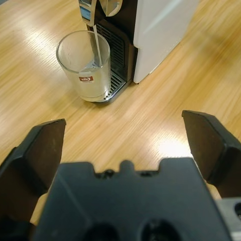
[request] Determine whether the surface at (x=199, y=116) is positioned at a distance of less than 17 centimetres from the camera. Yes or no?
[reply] yes
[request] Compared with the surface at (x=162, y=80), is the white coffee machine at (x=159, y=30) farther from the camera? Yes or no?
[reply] no
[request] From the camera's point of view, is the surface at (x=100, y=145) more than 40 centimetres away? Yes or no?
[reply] no
